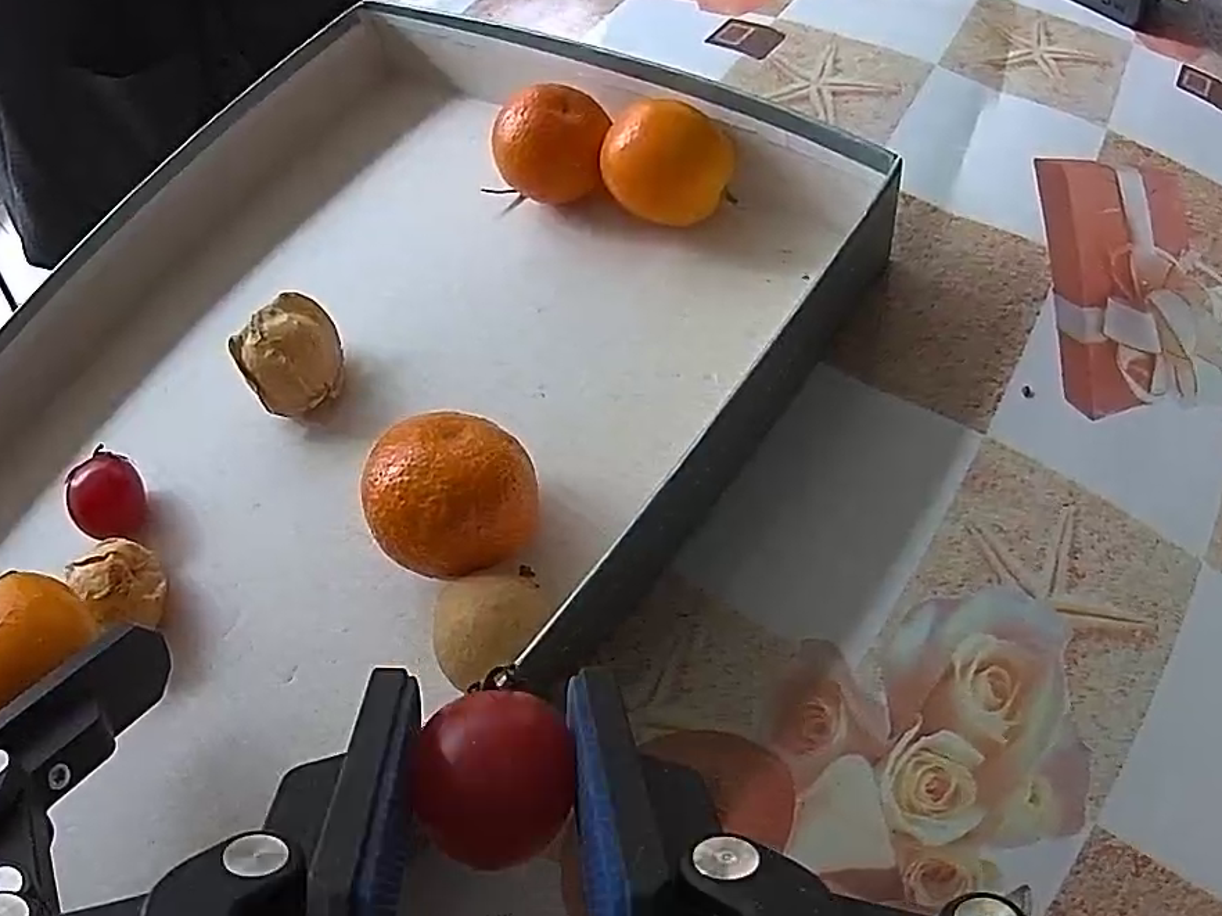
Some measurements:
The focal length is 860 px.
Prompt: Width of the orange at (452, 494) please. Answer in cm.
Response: 3.6

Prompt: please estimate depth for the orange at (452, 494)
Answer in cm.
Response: 17.0

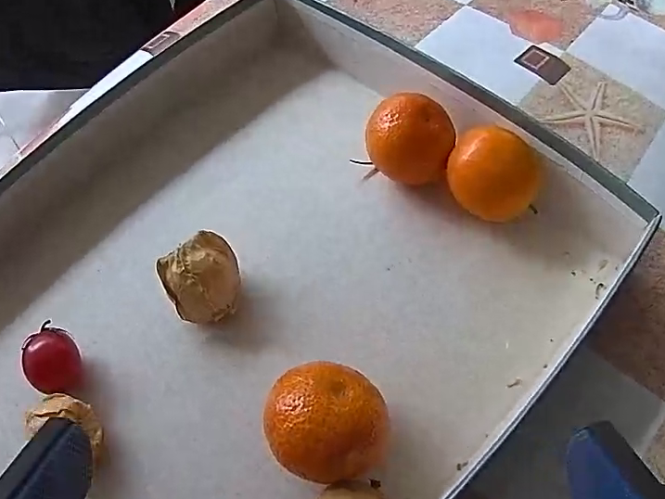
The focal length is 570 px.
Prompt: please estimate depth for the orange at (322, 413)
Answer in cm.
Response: 15.6

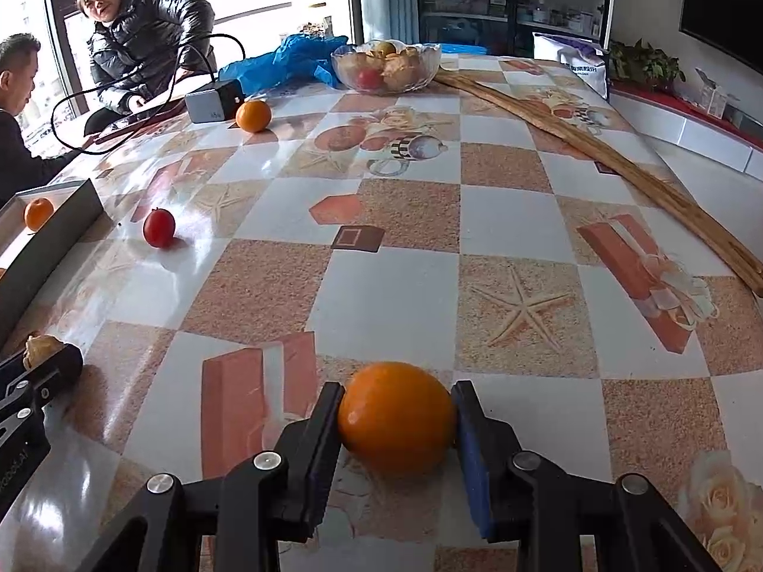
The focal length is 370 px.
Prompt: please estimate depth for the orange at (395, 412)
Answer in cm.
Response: 9.3

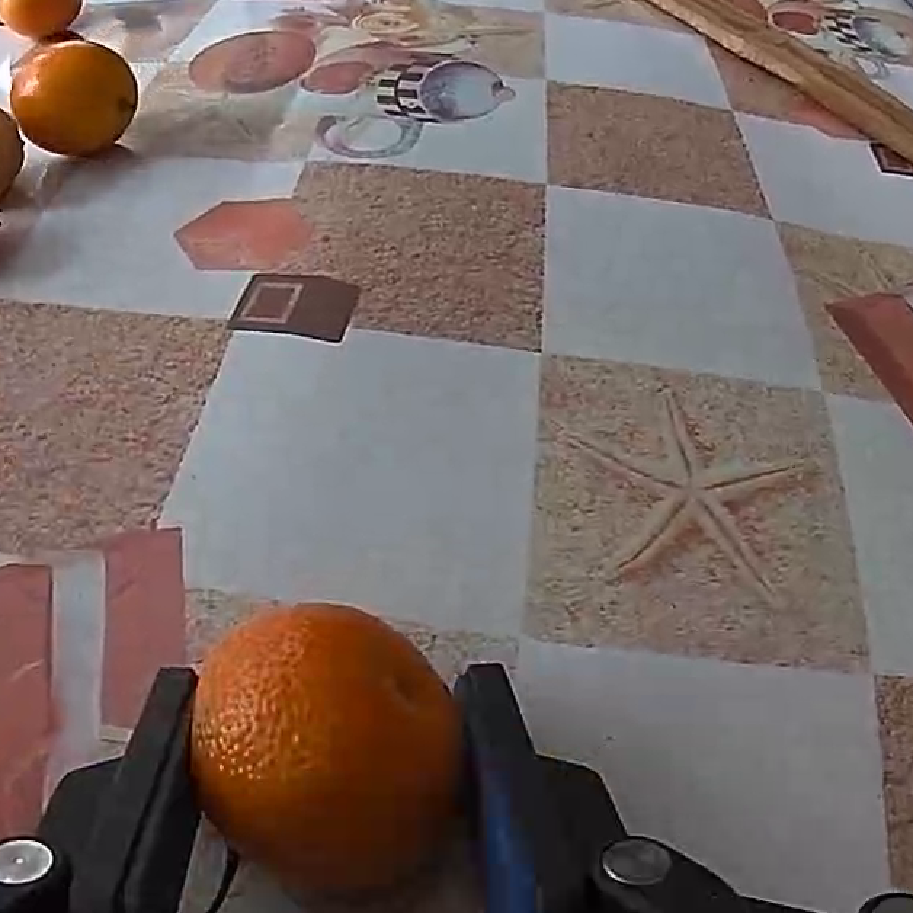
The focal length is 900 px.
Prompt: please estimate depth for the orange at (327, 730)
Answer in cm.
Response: 9.3

